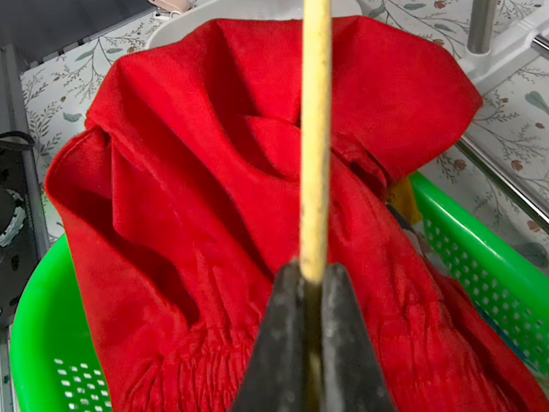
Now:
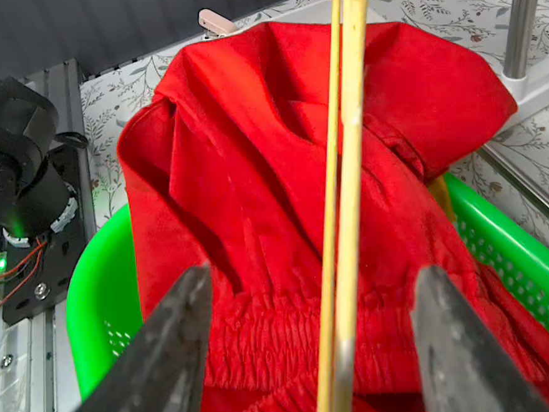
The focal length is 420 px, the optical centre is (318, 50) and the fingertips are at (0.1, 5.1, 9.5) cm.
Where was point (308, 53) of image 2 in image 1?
[261, 56]
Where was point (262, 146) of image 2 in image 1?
[212, 169]
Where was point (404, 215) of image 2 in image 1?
[365, 248]
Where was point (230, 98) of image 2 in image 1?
[173, 119]
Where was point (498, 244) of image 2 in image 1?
[463, 242]
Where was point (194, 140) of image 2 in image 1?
[134, 170]
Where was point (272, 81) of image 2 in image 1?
[219, 98]
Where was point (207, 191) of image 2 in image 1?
[155, 218]
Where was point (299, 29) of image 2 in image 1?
[252, 26]
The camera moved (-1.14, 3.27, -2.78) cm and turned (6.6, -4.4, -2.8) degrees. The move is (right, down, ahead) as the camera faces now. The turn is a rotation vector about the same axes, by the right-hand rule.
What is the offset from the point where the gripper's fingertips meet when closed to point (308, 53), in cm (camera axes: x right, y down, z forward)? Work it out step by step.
In image 1: (261, 56)
Lens distortion: small
Without the rotation = (261, 56) rotated by (-6.6, 4.4, 2.8) degrees = (292, 102)
Shift in y = 102 − 53 = 49 px
Pixels from centre = 102 − 50 = 52 px
Depth = (focal length × move down − pixels from centre × move ahead) ÷ shift = (420 × 3.27 − 52 × (-2.78)) ÷ 49 = (1373.4 − (-144.56)) ÷ 49 = 1517.96 ÷ 49 = 31.0 cm
Right of the camera = (x − centre x) × depth ÷ focal length = (308 − 318) × 31.0 ÷ 420 = -0.7 cm
Down from the camera = (y − centre y) × depth ÷ focal length = (53 − 50) × 31.0 ÷ 420 = 0.2 cm
From the fingertips = (right, down, depth) − fingertips = (-0.7, 0.2, 31.0) − (0.1, 5.1, 9.5) = (-0.8, -4.9, 21.5) cm
Between the fingers? no
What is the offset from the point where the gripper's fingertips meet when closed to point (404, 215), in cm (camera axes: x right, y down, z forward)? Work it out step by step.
In image 1: (365, 248)
Lens distortion: small
Without the rotation = (365, 248) rotated by (-6.6, 4.4, 2.8) degrees = (390, 317)
Shift in y = 317 − 215 = 102 px
Pixels from centre = 317 − 50 = 267 px
Depth = (focal length × move down − pixels from centre × move ahead) ÷ shift = (420 × 3.27 − 267 × (-2.78)) ÷ 102 = (1373.4 − (-742.26)) ÷ 102 = 2115.66 ÷ 102 = 20.7 cm
Right of the camera ≈ 4.3 cm
Down from the camera ≈ 7.6 cm
From the fingertips = (right, down, depth) − fingertips = (4.3, 7.6, 20.7) − (0.1, 5.1, 9.5) = (4.2, 2.5, 11.2) cm
Between the fingers? no
